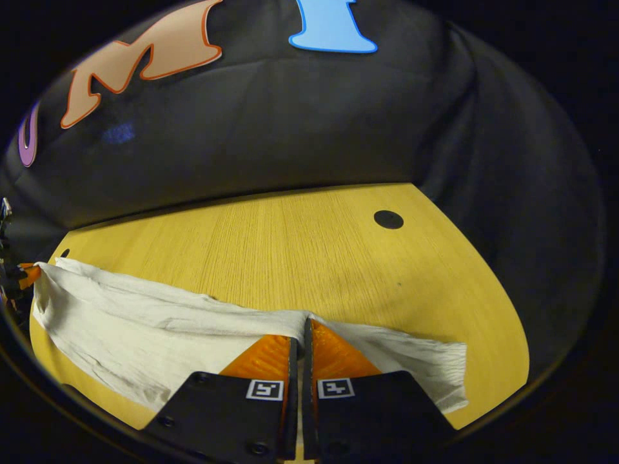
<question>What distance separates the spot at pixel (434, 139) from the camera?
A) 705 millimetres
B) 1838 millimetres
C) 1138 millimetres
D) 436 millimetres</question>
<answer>D</answer>
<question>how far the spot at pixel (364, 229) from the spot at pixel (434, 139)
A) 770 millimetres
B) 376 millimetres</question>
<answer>B</answer>
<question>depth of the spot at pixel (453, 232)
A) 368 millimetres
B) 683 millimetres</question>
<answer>A</answer>
